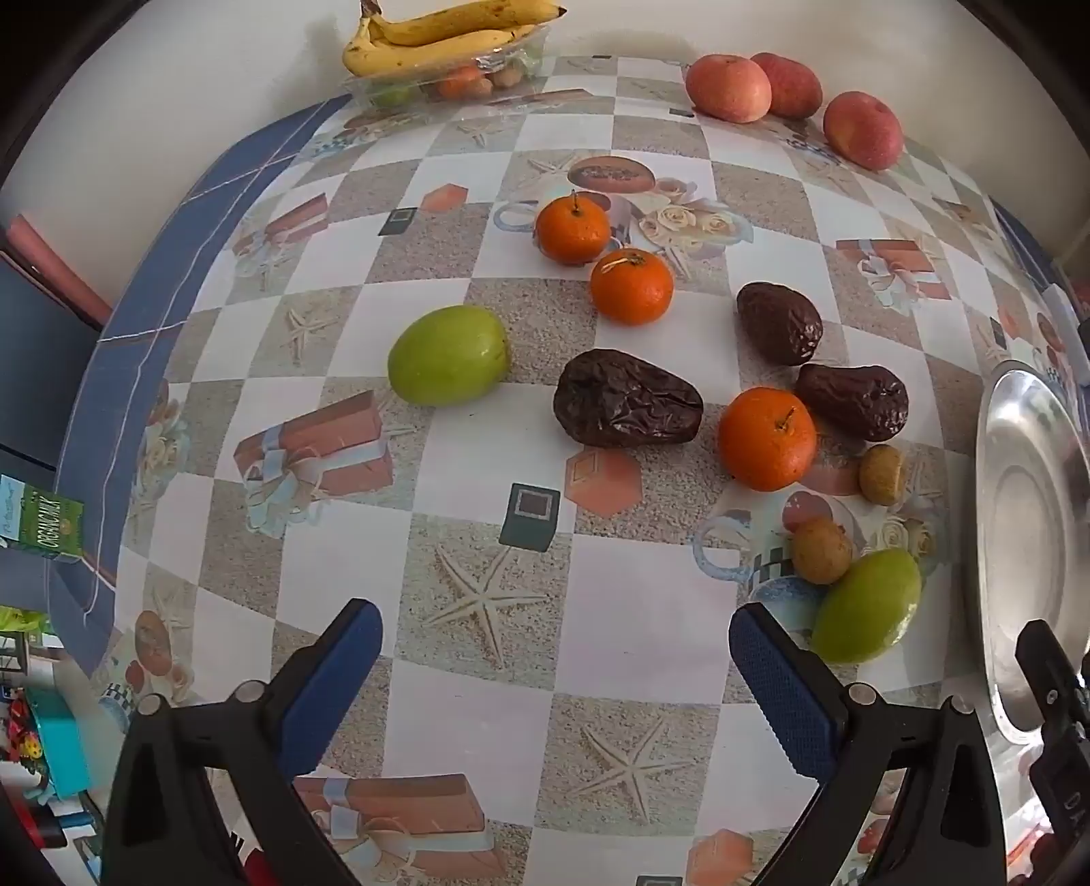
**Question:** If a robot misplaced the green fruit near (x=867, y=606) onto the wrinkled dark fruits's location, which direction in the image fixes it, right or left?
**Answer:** right

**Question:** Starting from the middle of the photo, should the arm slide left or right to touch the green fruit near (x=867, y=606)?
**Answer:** right

